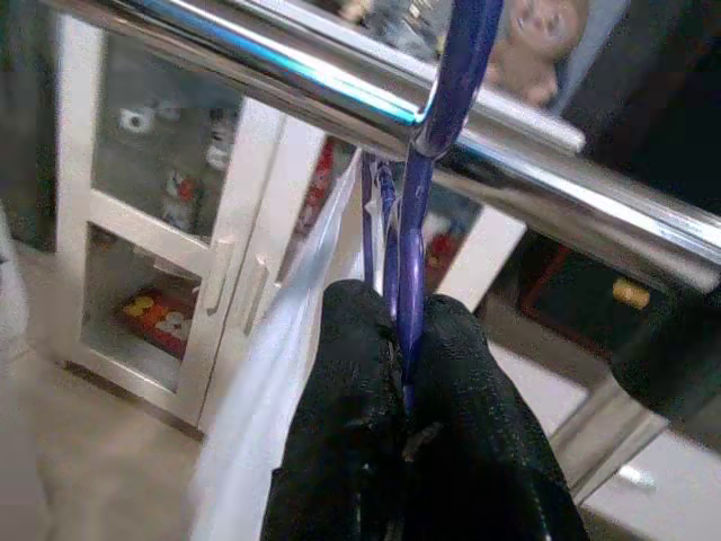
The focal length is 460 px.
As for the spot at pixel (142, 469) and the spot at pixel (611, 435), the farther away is the spot at pixel (142, 469).
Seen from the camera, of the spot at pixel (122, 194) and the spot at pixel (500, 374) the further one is the spot at pixel (122, 194).
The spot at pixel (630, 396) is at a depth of 15.0 cm.
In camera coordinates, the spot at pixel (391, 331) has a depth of 7.8 cm.
